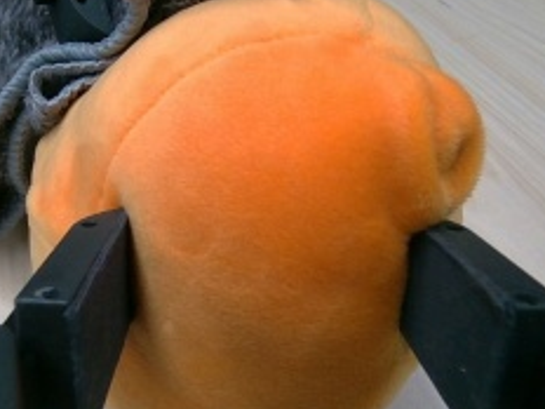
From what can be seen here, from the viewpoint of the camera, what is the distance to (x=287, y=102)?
82 millimetres

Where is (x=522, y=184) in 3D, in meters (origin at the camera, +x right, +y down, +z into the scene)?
(0.111, -0.009, 0.242)

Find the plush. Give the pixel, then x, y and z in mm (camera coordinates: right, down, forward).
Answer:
(268,219), at (-1, 2, 81)

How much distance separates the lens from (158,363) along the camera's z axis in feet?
0.30

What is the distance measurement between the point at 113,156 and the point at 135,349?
0.119ft

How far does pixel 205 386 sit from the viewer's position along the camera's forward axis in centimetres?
8.9

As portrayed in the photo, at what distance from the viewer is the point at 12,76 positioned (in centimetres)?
13.7

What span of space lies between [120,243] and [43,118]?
6.8 cm

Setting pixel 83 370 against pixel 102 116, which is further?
pixel 102 116

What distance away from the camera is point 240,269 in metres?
0.08

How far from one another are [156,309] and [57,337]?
2.6 cm

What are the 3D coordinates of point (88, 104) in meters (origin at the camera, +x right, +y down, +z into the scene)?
(-0.037, -0.020, 0.099)

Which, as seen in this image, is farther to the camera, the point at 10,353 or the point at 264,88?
the point at 264,88

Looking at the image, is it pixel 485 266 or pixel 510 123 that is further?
pixel 510 123

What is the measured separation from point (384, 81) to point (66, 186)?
0.06 meters

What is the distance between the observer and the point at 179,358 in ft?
0.29

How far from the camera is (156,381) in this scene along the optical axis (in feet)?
0.31

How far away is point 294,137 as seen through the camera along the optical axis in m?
0.08
